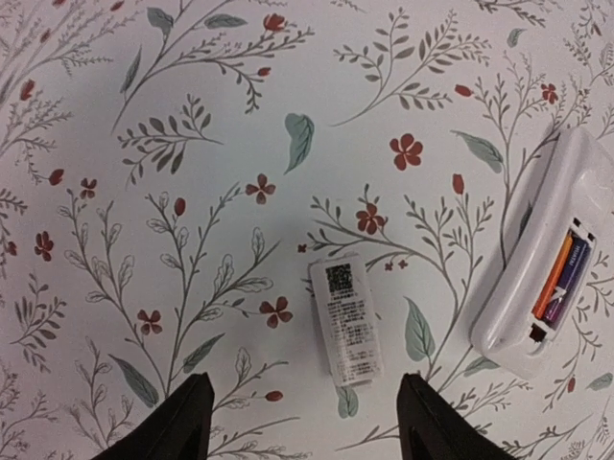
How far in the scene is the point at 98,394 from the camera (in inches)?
5.53

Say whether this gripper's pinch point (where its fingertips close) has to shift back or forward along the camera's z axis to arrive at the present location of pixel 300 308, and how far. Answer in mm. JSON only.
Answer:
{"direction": "forward", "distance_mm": 48}

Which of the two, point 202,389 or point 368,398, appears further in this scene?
point 368,398

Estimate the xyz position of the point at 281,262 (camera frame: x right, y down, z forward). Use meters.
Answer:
(-0.010, 0.016, 0.142)

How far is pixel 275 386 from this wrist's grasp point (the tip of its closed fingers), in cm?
5.4

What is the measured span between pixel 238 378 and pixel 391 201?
0.354ft

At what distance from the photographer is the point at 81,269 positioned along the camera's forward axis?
143mm

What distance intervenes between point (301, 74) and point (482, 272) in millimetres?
128

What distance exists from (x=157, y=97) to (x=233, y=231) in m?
0.080

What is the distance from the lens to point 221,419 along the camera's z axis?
13.9 cm

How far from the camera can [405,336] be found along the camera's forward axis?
14.0cm

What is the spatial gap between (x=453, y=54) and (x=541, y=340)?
0.149 meters

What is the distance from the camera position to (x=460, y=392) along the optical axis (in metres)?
0.138

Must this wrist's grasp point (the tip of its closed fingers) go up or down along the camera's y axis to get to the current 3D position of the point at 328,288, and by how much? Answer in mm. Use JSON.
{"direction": "up", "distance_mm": 25}

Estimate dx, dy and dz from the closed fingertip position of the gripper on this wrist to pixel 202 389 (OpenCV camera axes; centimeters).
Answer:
(-3.1, -0.3, -0.6)

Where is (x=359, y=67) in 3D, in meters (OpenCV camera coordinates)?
(0.027, -0.076, 0.144)

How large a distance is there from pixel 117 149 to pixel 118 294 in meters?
0.073

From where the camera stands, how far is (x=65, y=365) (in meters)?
0.141

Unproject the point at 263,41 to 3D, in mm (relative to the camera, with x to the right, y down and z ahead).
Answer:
(-20, -92, 145)

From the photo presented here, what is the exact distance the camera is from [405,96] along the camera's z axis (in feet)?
0.470

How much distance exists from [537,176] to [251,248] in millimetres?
150

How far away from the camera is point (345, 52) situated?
0.474 ft

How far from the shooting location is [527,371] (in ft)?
0.388

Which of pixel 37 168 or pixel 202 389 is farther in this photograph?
pixel 37 168
